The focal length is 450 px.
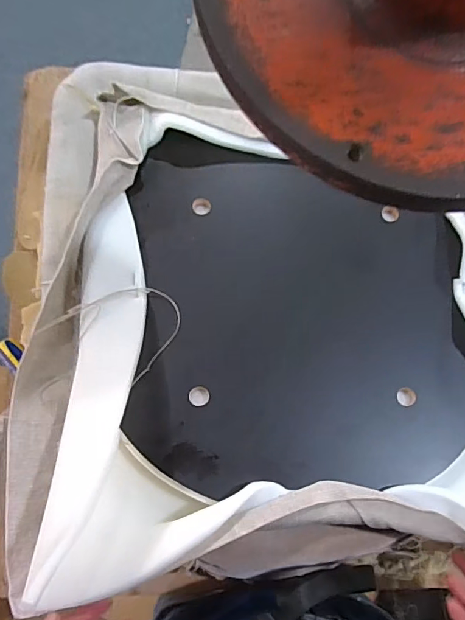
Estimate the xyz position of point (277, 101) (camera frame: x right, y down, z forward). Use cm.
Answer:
(1.3, -5.6, 14.0)

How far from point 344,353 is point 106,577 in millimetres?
330

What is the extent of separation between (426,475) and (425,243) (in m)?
0.272

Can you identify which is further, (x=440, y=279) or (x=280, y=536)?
(x=440, y=279)

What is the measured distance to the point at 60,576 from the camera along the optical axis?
35.7 cm

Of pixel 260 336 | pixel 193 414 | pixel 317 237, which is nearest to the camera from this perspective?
pixel 193 414

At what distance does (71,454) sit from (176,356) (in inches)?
5.51

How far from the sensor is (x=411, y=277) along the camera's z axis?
524mm

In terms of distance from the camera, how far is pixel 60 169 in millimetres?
572

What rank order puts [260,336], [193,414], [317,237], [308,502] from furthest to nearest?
[317,237] → [260,336] → [193,414] → [308,502]

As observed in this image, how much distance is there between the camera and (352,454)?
44.0 cm

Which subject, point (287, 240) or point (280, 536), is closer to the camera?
point (280, 536)

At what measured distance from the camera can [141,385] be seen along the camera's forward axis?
45.7cm

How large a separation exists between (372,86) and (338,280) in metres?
0.398

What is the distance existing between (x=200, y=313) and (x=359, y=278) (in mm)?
191

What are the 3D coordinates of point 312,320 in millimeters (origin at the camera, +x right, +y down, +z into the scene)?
(92, 16, 511)

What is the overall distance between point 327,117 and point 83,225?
1.357 ft

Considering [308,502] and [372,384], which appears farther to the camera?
[372,384]

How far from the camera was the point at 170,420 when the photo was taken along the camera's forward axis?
441 millimetres

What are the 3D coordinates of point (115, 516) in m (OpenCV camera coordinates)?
(-0.115, 0.204, 0.415)

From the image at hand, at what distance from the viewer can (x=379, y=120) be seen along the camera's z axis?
0.459ft

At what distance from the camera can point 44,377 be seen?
48.1 cm

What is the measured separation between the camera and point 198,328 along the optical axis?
48.7 centimetres
